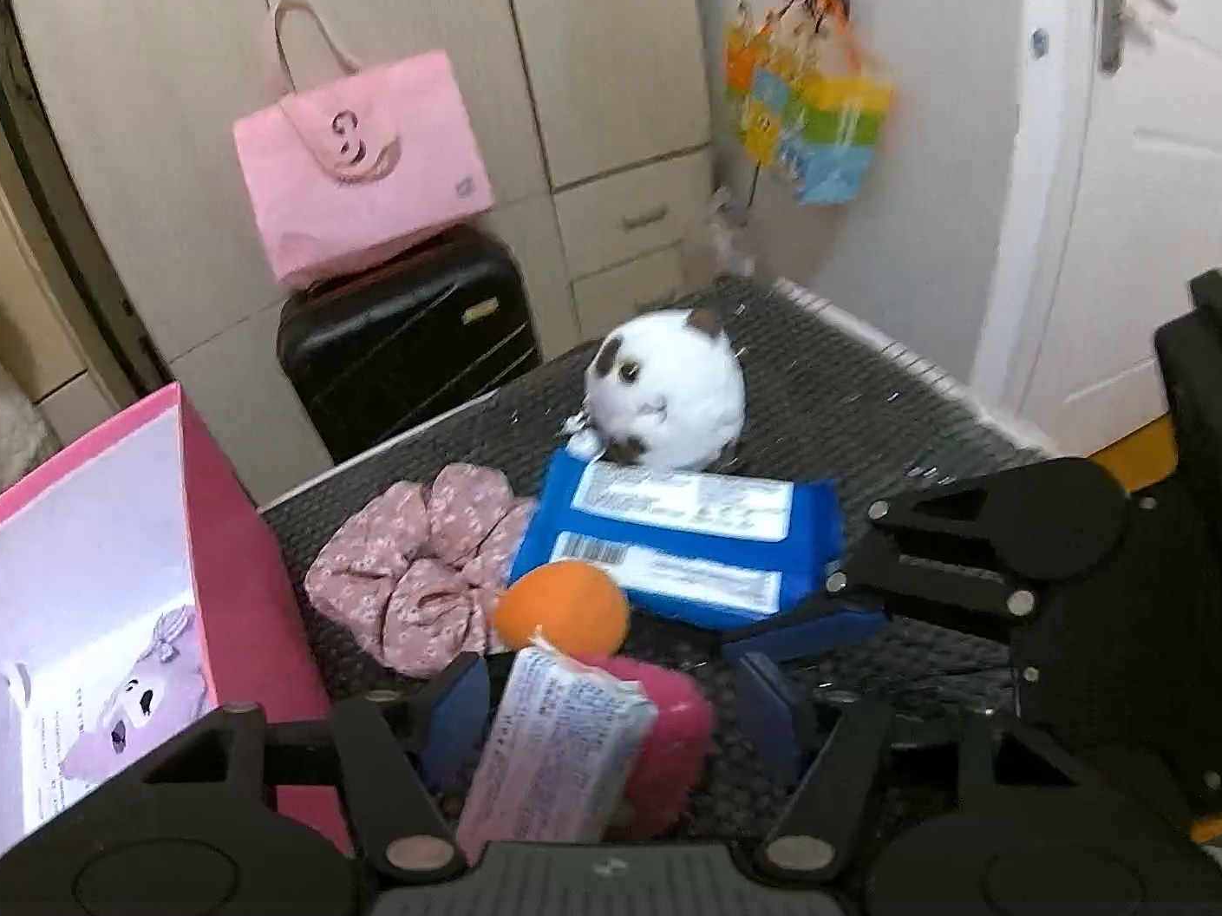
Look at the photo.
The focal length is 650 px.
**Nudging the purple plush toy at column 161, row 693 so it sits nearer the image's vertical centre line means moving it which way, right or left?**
Right.

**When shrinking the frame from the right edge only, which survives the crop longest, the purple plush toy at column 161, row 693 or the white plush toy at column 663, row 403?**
The purple plush toy.

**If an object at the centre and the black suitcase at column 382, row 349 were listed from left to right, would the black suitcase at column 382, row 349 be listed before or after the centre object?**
Before.

